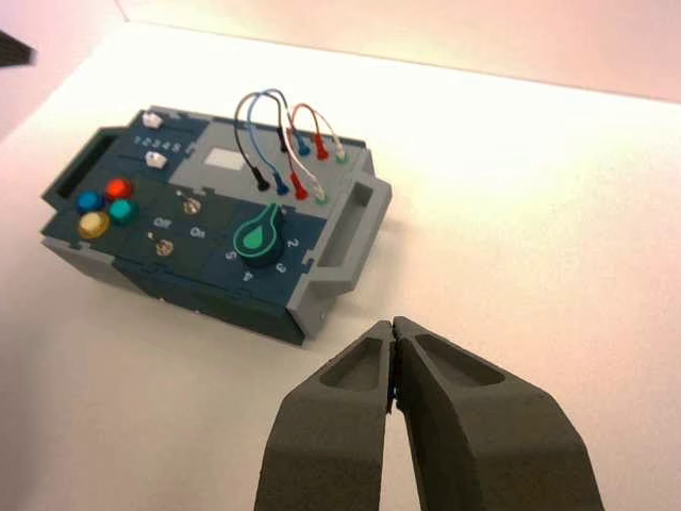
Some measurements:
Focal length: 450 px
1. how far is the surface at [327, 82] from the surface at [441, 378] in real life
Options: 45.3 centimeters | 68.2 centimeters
68.2 centimeters
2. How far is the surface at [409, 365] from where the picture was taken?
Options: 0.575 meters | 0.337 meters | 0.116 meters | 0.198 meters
0.116 meters
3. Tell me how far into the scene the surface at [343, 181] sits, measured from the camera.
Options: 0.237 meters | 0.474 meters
0.474 meters
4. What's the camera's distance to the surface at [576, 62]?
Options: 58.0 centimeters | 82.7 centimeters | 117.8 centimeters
58.0 centimeters
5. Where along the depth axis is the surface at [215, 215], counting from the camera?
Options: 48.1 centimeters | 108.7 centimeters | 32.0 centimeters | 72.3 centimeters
48.1 centimeters
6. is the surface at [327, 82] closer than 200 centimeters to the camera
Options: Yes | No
Yes
